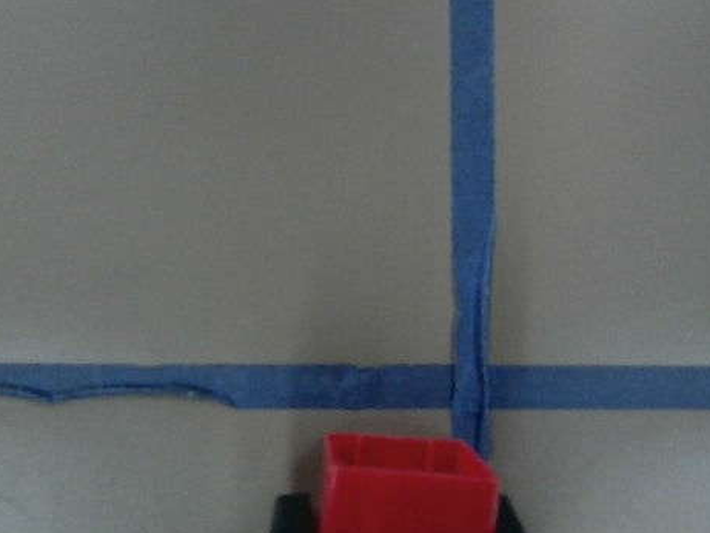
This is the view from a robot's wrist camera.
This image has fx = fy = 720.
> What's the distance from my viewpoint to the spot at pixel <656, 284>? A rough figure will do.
167 millimeters.
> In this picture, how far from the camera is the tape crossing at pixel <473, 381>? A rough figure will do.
163 millimeters.
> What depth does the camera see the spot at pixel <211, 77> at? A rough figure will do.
159 millimeters.
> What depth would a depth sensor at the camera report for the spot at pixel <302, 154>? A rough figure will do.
161 millimeters.
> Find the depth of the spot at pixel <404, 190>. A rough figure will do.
163 millimeters.
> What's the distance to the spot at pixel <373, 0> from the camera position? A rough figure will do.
164 millimeters.
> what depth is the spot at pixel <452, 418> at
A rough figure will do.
161 millimeters.
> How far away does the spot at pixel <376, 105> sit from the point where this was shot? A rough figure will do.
163 millimeters.
